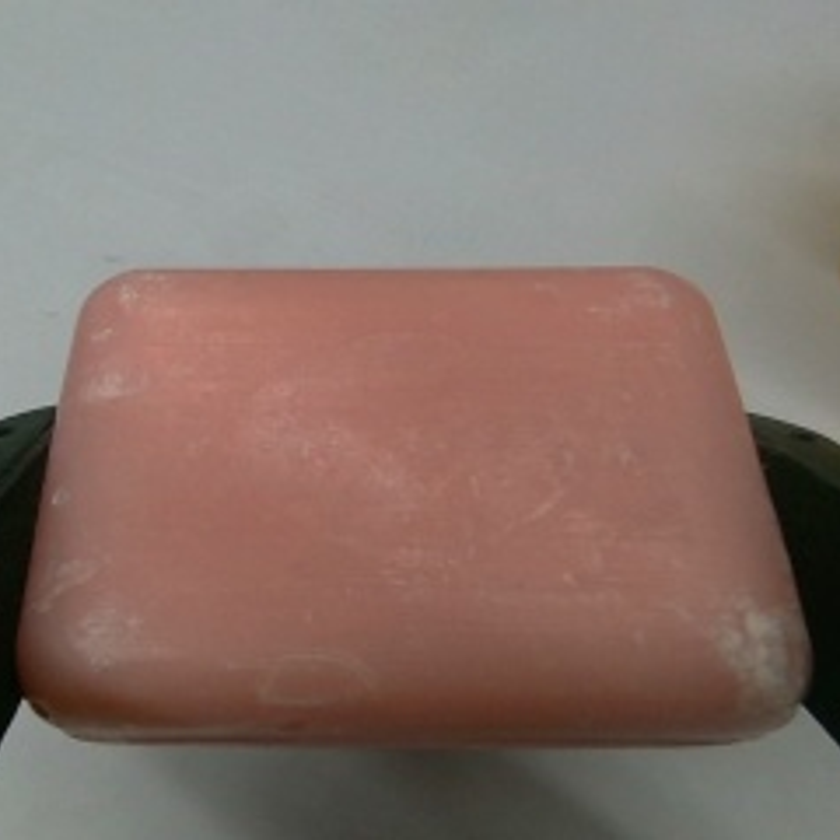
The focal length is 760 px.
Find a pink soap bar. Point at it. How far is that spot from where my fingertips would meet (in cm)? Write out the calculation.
Where the fingertips would meet: at (383, 478), depth: about 11.2 cm
Pink soap bar: at (411, 533), depth: about 7.2 cm
Ahead = object depth - fingertip depth = 7.2 - 11.2 = -4.0 cm
Right of the fingertips: about -0.1 cm
Down from the fingertips: about 0.2 cm
Total distance = sqrt(ahead^2 + right^2 + down^2) = sqrt((-4.0)^2 + (-0.1)^2 + 0.2^2) = 4.0 cm
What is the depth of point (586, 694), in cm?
6.7
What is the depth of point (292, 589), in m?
0.070
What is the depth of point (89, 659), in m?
0.068
